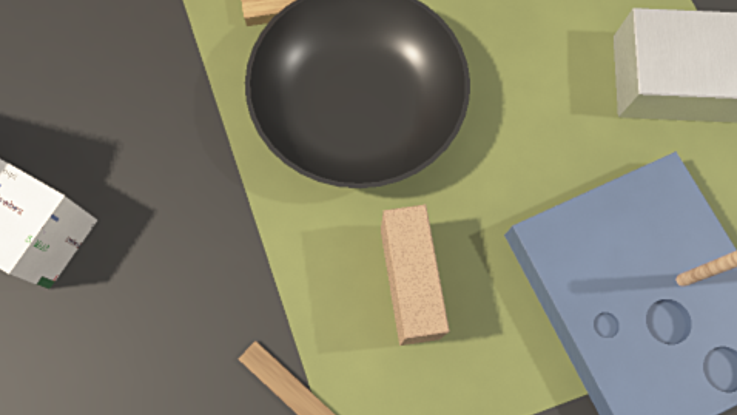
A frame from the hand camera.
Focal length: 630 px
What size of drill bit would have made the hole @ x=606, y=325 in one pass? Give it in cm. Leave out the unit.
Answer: 1.4
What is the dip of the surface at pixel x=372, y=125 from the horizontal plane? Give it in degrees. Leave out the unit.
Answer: 0
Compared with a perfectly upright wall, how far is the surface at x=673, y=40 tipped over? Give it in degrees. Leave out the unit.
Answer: 90
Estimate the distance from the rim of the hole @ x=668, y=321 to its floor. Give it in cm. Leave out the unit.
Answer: 0.7
